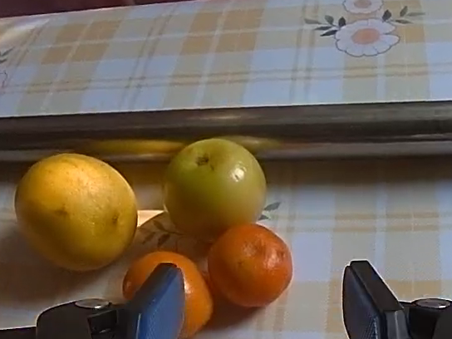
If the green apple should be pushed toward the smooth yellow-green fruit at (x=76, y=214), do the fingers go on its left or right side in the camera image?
right
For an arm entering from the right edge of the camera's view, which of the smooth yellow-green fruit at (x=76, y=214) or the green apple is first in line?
the green apple
